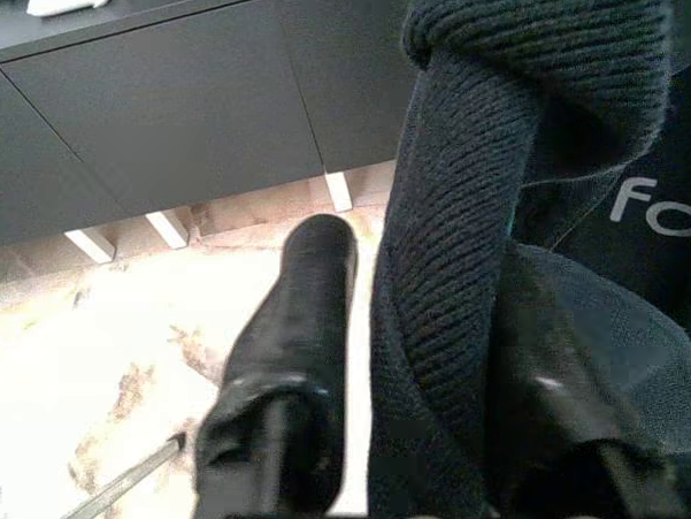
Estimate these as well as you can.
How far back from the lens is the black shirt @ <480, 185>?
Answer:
Depth: 2.3 in.
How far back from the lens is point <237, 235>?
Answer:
Depth: 43.7 in.
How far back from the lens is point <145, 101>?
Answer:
Depth: 26.8 in.
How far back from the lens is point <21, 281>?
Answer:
Depth: 45.9 in.
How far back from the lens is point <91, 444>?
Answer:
Depth: 34.7 in.
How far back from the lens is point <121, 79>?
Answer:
Depth: 25.5 in.
